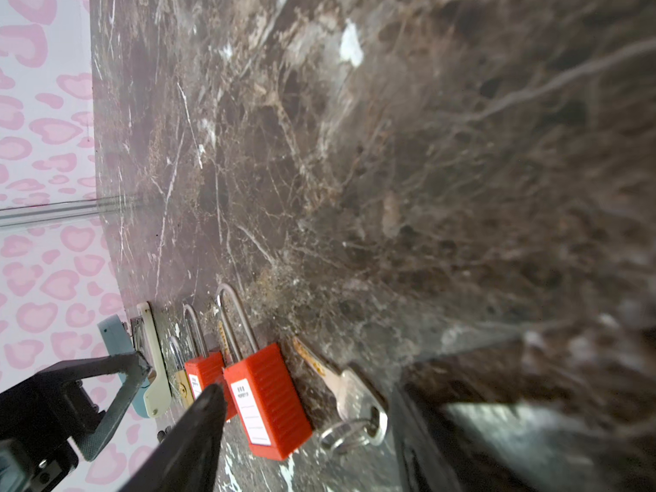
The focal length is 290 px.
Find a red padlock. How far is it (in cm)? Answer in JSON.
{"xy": [275, 422], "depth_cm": 13.6}
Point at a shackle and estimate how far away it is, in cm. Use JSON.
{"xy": [223, 288], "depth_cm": 19.6}
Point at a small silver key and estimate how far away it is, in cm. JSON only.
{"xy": [361, 404], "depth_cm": 11.3}
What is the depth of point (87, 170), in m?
0.681
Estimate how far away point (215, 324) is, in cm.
22.6
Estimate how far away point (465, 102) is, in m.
0.066
